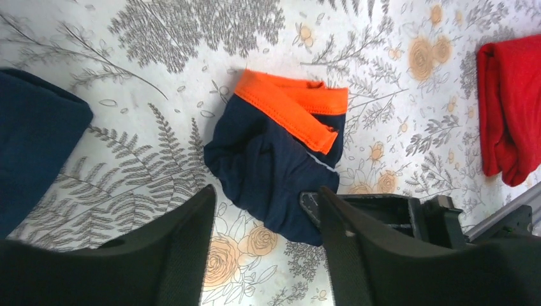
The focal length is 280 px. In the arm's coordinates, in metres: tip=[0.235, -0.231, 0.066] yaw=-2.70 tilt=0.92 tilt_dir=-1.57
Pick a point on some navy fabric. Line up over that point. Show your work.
Navy fabric: pixel (265, 169)
Where the gripper would land: (242, 181)
Gap right in the picture ≈ 0.015 m
Gap up in the picture ≈ 0.008 m
Picture right, in the arm's axes = (cos(yaw), sin(yaw)) = (cos(-2.70), sin(-2.70)) = (-0.904, -0.427)
Picture up, in the arm's axes = (-sin(yaw), cos(yaw)) = (0.427, -0.904)
Move = gap right × picture right + gap up × picture up = 0.015 × (-0.904, -0.427) + 0.008 × (0.427, -0.904) = (-0.010, -0.014) m
Goal = tip + move = (0.235, -0.231) + (-0.010, -0.014) = (0.225, -0.245) m
Distance to move = √((-0.010)² + (-0.014)²) = 0.017 m
Already lined up (within 0.02 m)? 0.017 < 0.02, so yes
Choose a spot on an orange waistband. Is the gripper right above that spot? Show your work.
Orange waistband: pixel (289, 99)
Where the gripper would land: (242, 181)
Gap right in the picture ≈ 0.033 m
Gap up in the picture ≈ 0.055 m
Picture right, in the arm's axes = (cos(yaw), sin(yaw)) = (cos(-2.70), sin(-2.70)) = (-0.904, -0.427)
Picture up, in the arm's axes = (-sin(yaw), cos(yaw)) = (0.427, -0.904)
Move = gap right × picture right + gap up × picture up = 0.033 × (-0.904, -0.427) + 0.055 × (0.427, -0.904) = (-0.006, -0.064) m
Goal = tip + move = (0.235, -0.231) + (-0.006, -0.064) = (0.229, -0.295) m
Distance to move = √((-0.006)² + (-0.064)²) = 0.064 m
Lined up (within 0.02 m)? 0.064 ≥ 0.02, so no
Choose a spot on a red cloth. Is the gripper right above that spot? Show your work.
Red cloth: pixel (508, 58)
Where the gripper would land: (242, 181)
Gap right in the picture ≈ 0.345 m
Gap up in the picture ≈ 0.126 m
Picture right, in the arm's axes = (cos(yaw), sin(yaw)) = (cos(-2.70), sin(-2.70)) = (-0.904, -0.427)
Picture up, in the arm's axes = (-sin(yaw), cos(yaw)) = (0.427, -0.904)
Move = gap right × picture right + gap up × picture up = 0.345 × (-0.904, -0.427) + 0.126 × (0.427, -0.904) = (-0.258, -0.261) m
Goal = tip + move = (0.235, -0.231) + (-0.258, -0.261) = (-0.023, -0.492) m
Distance to move = √((-0.258)² + (-0.261)²) = 0.367 m
Lined up (within 0.02 m)? 0.367 ≥ 0.02, so no
